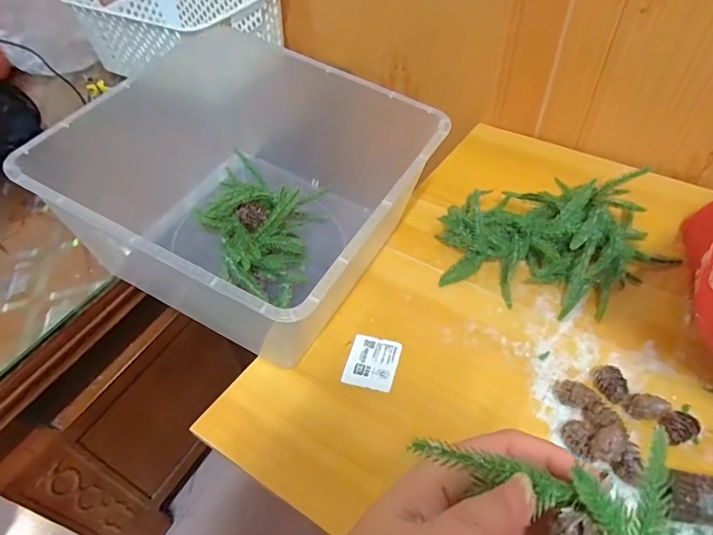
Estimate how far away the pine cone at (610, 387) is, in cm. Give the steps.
Opposite edges: (596, 367), (624, 400)
Real size: about 3.9 cm
Size in the image = sqrt((624 - 596)^2 + (400 - 367)^2) = 43 px
Focal length: about 470 px
Distance = focal length * real size / size in the image = 470 * 3.9 / 43 = 42.6 cm
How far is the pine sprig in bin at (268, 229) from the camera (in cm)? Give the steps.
Opposite edges: (321, 189), (269, 304)
Real size: about 13.9 cm
Size in the image = sqrt((321 - 269)^2 + (304 - 189)^2) = 126 px
Distance = focal length * real size / size in the image = 470 * 13.9 / 126 = 51.8 cm
